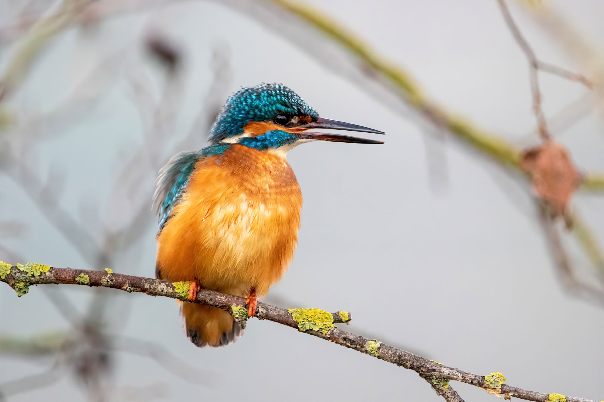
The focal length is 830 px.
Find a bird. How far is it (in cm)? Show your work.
Location: (236, 204)
Opposite edges: (186, 333), (285, 87)
Size in pixels = sqrt((285 - 186)**2 + (333 - 87)**2) = 265 px
Physical size ~ 12.0 cm
Depth = focal length * physical size / size in pixels = 830 * 12.0 / 265 = 37.6 cm
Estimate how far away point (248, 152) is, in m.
0.379
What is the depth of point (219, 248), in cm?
35.8
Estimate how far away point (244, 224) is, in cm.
35.9
